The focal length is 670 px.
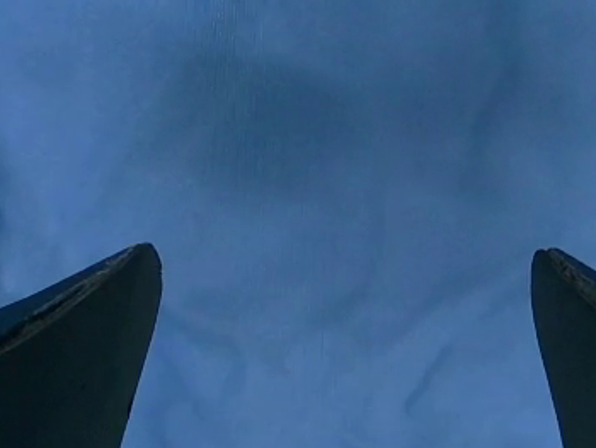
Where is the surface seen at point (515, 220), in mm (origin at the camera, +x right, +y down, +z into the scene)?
(68, -1, 205)

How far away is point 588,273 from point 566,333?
0.041 feet

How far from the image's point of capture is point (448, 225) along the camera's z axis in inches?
8.15

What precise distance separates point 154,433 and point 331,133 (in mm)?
135

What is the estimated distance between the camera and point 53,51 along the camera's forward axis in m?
0.186

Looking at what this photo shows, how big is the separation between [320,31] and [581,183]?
9.2 centimetres

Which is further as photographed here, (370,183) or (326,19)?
(370,183)

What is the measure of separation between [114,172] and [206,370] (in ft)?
0.257

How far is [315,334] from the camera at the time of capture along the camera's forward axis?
0.230 meters

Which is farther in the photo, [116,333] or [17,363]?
[116,333]

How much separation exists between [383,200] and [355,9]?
0.192 ft

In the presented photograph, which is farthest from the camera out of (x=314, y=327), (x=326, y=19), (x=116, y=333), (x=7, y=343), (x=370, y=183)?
(x=314, y=327)

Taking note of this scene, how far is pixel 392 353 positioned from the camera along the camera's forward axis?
23.3cm

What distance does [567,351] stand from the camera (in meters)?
0.121

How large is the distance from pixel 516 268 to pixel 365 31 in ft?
0.302

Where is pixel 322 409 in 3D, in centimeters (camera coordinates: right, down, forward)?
(1.0, 6.7, 24.7)

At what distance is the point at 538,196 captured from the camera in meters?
0.200

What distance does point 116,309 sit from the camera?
12.9 cm

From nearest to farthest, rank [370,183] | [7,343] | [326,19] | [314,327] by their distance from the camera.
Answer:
[7,343] < [326,19] < [370,183] < [314,327]

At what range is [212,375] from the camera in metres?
0.241

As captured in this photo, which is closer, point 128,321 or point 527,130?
point 128,321

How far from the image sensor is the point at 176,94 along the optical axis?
0.190m

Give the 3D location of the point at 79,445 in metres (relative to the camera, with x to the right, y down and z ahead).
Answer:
(-0.035, 0.036, 0.116)
